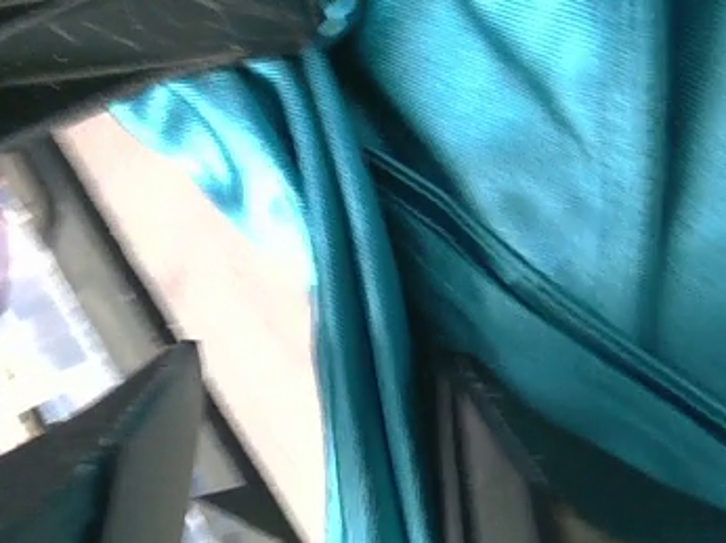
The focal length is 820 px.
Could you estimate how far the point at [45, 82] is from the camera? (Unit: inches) Estimated at 6 inches.
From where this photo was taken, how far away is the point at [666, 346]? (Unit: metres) Somewhere near 0.12 metres.
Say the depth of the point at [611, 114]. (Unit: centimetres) Approximately 11 centimetres.
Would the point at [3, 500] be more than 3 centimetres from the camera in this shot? yep
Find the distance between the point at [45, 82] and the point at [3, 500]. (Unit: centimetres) Around 9 centimetres.
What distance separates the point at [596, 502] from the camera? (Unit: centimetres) It's about 8 centimetres away.
